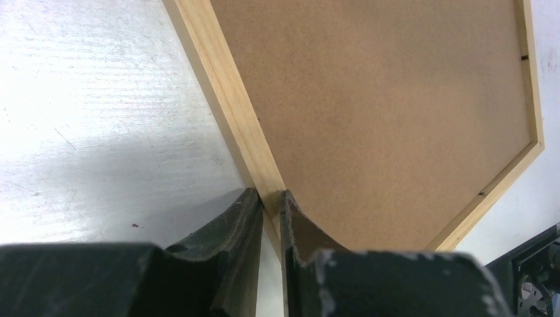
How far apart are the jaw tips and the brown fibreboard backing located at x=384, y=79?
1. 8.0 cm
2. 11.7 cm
2
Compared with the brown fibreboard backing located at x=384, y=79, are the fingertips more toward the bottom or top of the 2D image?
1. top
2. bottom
2
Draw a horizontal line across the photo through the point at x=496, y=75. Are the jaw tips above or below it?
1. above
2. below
2
